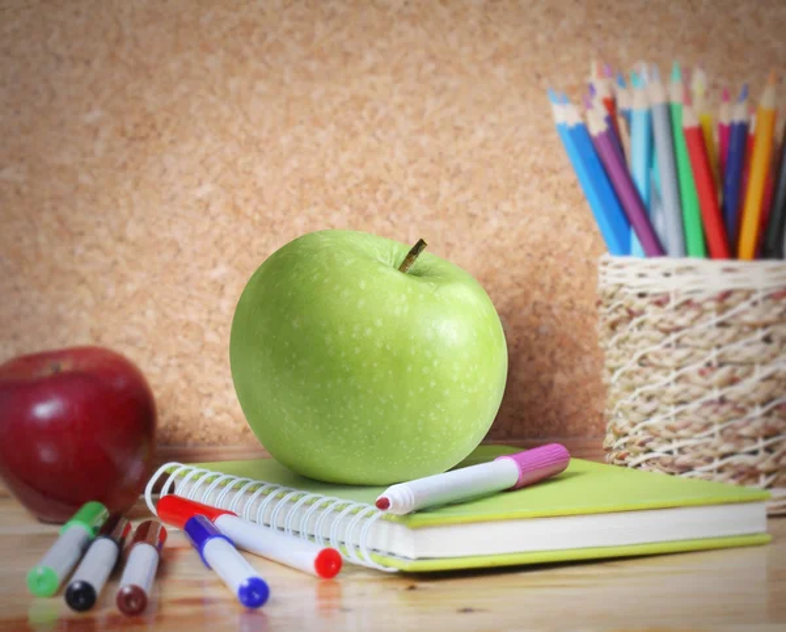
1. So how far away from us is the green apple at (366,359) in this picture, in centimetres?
49.8cm
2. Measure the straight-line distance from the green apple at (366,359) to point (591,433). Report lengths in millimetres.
162mm
